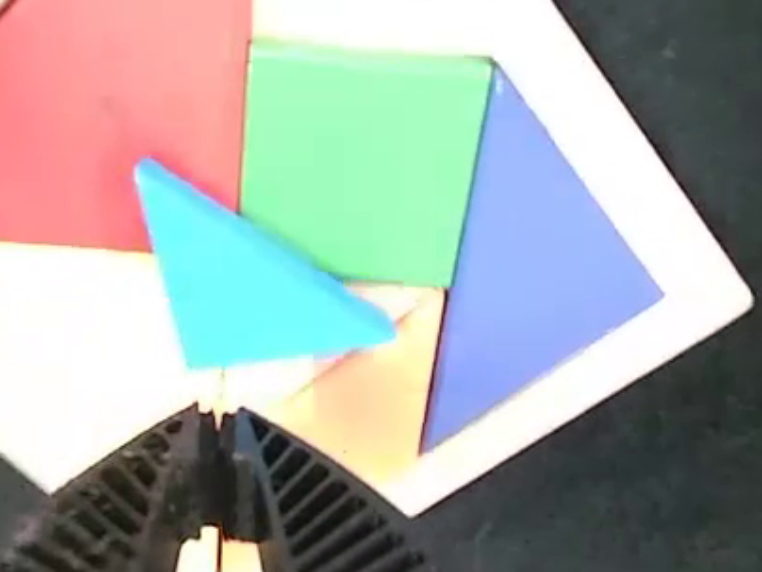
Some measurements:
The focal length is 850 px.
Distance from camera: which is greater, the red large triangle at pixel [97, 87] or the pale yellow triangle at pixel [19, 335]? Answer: the pale yellow triangle
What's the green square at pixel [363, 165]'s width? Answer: 36 millimetres
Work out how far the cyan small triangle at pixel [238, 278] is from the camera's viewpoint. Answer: 135 millimetres
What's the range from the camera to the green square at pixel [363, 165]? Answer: 133 millimetres
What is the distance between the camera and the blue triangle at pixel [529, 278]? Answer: 143 millimetres
